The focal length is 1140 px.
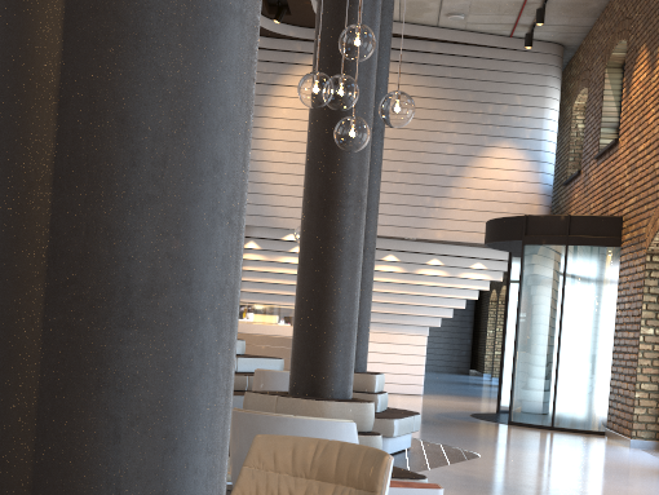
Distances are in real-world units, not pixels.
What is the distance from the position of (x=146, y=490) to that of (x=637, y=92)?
14.2m

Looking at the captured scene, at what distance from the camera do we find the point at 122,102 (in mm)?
1267

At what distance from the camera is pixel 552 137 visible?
19.9 metres

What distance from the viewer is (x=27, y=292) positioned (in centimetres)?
125

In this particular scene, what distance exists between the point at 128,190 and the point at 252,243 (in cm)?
1799

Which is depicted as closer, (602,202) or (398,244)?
(602,202)

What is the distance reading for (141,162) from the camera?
127 centimetres

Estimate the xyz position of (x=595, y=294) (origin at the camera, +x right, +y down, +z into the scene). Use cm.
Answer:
(334, 61, 1492)

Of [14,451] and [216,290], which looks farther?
[216,290]

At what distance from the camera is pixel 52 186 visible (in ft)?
4.11

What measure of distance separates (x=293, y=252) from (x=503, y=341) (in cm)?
408

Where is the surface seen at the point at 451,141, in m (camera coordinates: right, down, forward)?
(2.00, -1.74, 19.54)

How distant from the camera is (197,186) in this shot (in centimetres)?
131

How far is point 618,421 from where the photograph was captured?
14.0 m

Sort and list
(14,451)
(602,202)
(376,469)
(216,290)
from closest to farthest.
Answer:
(14,451)
(216,290)
(376,469)
(602,202)

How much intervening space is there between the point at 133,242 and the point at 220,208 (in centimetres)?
13

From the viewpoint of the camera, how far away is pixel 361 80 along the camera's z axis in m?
6.71

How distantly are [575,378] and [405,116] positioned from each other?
10.2m

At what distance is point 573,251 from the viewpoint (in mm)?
15070

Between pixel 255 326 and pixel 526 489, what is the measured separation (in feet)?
37.4

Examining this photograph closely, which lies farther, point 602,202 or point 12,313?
point 602,202

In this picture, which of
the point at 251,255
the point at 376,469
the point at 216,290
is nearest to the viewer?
the point at 216,290

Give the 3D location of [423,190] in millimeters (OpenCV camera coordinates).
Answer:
(1532, -926, 19418)
